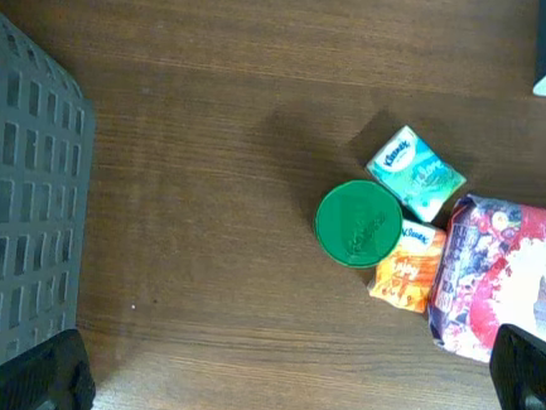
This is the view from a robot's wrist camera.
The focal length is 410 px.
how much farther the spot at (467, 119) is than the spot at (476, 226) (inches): 2.2
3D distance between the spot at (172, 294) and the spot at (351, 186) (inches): 8.2
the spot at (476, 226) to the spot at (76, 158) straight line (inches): 13.9
